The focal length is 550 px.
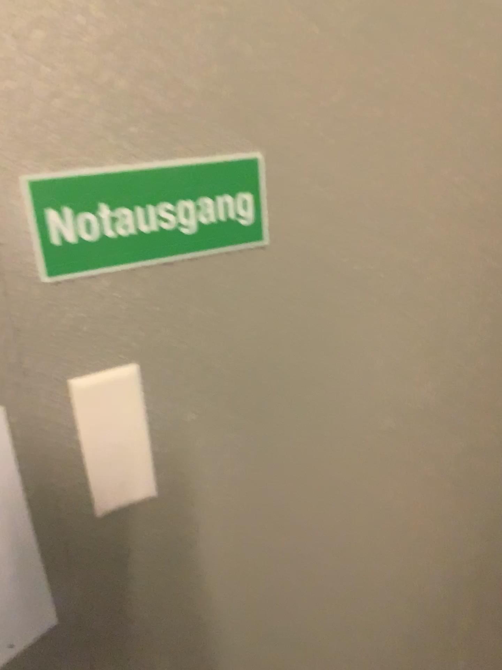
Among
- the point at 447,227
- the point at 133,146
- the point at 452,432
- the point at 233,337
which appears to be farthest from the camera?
the point at 452,432

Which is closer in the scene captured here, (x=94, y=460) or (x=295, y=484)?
(x=94, y=460)

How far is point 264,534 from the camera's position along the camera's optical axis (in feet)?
3.01

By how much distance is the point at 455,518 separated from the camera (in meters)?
1.07

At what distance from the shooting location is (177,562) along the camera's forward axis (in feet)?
2.77

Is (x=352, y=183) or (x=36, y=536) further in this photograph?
(x=352, y=183)

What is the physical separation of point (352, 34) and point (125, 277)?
0.44 metres

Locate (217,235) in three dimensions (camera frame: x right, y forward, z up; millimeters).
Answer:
(-43, 727, 121)

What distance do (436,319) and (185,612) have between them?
0.62 metres

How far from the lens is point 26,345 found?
0.65 m

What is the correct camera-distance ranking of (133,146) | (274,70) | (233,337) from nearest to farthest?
(133,146)
(274,70)
(233,337)

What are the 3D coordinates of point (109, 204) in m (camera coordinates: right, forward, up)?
(-0.16, 0.65, 0.15)

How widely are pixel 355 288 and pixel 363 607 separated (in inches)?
24.8

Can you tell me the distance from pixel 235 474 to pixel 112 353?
286 mm

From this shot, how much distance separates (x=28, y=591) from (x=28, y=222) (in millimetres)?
472

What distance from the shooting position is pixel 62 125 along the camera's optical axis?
0.61 metres

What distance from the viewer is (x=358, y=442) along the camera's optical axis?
3.08 ft

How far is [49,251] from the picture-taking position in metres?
0.63

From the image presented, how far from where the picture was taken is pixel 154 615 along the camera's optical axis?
0.85 metres

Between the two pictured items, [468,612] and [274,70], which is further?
[468,612]

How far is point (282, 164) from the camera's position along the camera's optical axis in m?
0.74

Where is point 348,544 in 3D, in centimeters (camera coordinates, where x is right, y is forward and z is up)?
(18, 100, -39)

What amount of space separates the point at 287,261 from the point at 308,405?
0.24 m
